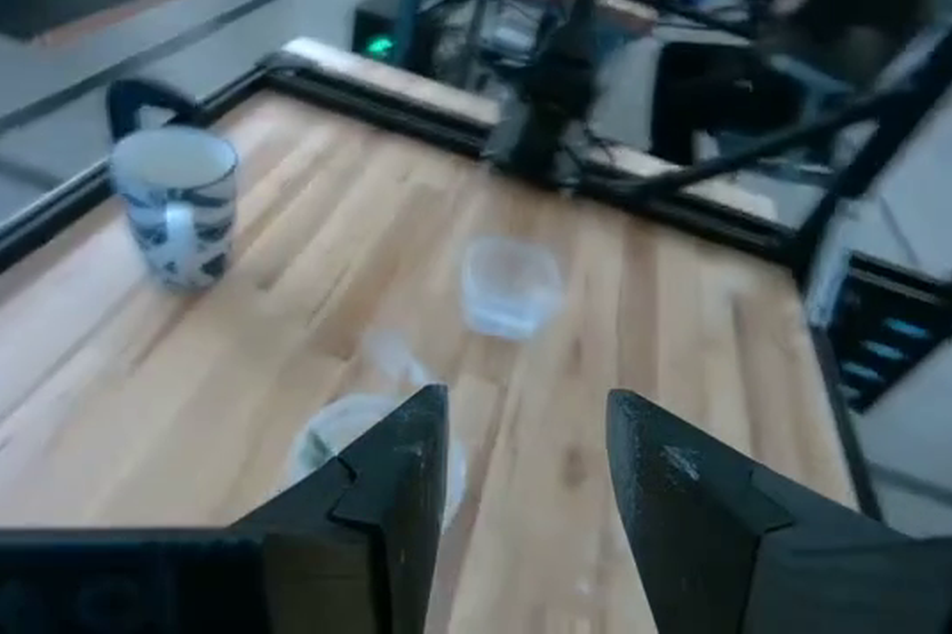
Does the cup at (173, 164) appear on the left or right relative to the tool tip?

Left

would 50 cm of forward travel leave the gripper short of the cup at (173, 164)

No

